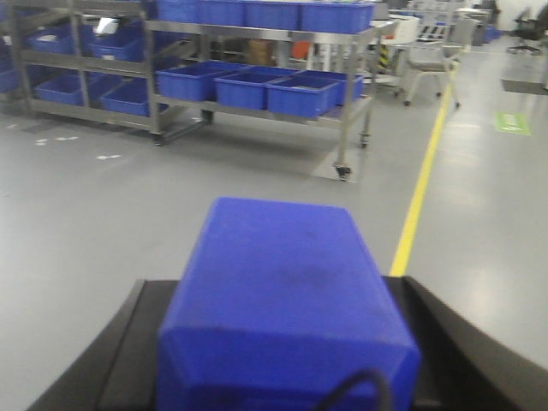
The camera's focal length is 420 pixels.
<question>For this photo, is the spot at (x=467, y=316) or the spot at (x=144, y=235) closer to the camera?</question>
<answer>the spot at (x=467, y=316)</answer>
<question>The spot at (x=46, y=342) closer than 3.3 meters to the lens? Reply YES or NO.</question>
<answer>YES</answer>
<question>Could you check which is nearer to the camera, the spot at (x=83, y=98) or the spot at (x=296, y=218)?</question>
<answer>the spot at (x=296, y=218)</answer>
